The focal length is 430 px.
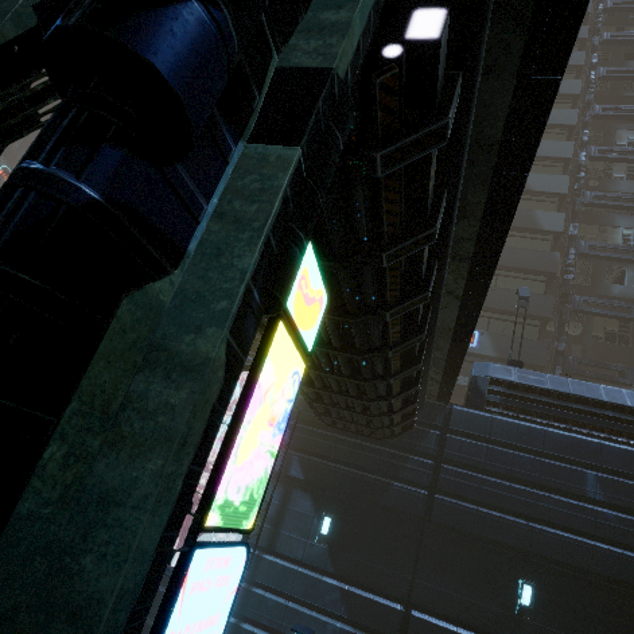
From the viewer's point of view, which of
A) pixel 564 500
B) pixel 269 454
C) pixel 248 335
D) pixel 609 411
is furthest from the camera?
pixel 609 411

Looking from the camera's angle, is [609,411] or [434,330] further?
[609,411]

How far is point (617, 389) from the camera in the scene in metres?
14.1

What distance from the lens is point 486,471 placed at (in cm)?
1273

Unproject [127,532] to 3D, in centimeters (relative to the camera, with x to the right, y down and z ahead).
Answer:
(-62, 71, 135)

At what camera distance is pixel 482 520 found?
12087mm

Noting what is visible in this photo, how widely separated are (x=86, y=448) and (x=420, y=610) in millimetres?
13676

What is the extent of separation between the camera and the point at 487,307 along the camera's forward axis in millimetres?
25488

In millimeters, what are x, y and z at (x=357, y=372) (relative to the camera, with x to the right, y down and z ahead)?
(787, 1109, 8465)

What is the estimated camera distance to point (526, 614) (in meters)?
11.1

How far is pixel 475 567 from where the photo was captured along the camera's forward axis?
11745 mm

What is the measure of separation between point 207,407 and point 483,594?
43.2 ft

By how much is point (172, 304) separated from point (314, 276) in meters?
1.33

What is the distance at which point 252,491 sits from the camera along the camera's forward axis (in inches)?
100

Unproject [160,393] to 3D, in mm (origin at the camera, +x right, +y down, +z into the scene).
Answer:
(-579, 286, 1562)

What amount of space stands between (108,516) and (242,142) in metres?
1.35

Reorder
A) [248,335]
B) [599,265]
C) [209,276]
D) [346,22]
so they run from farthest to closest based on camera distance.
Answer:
1. [599,265]
2. [346,22]
3. [248,335]
4. [209,276]

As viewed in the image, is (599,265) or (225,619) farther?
(599,265)

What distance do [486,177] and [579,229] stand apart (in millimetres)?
29432

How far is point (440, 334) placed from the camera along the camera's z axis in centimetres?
1008

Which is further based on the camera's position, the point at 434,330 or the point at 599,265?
the point at 599,265

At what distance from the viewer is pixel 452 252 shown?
7333 mm

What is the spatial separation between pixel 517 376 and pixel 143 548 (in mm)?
15134
